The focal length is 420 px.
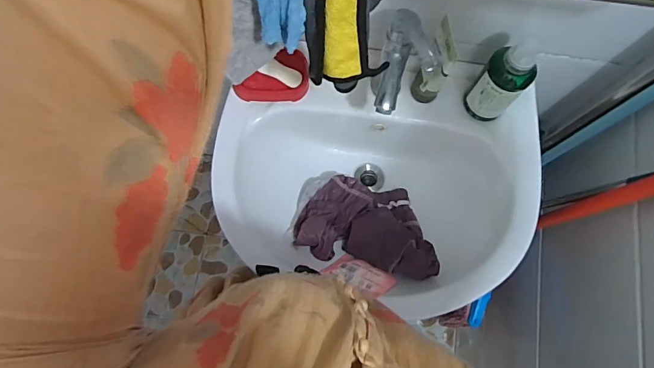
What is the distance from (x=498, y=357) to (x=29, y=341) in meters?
1.425

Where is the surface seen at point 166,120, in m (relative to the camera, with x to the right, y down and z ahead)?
(-0.054, -0.021, 0.141)

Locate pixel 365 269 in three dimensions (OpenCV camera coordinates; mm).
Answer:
(66, 148, 726)

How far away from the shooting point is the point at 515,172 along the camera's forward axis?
0.720 m

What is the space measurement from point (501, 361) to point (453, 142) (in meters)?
0.854

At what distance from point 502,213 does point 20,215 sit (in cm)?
71.2

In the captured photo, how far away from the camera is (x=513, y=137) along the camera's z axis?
73.2cm

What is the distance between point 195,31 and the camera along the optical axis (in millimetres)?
140

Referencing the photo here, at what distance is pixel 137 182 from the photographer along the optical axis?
141 mm

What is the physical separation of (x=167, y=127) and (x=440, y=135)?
72.9 centimetres

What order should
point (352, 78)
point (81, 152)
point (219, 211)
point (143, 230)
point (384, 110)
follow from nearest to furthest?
point (81, 152), point (143, 230), point (352, 78), point (384, 110), point (219, 211)

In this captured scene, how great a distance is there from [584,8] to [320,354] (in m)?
0.609

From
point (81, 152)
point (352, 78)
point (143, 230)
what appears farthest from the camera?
point (352, 78)

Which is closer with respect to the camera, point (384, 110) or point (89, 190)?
point (89, 190)

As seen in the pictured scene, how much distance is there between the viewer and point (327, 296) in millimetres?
331

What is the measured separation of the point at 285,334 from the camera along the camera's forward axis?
0.842 ft

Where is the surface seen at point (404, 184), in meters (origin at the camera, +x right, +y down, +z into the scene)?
(0.160, 0.001, 0.863)

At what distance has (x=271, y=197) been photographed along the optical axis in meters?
0.793

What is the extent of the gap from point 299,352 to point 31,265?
0.540 feet

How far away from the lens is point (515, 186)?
0.712 meters

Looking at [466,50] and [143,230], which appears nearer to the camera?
[143,230]

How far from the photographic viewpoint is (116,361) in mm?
164

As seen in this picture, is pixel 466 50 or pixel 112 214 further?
pixel 466 50
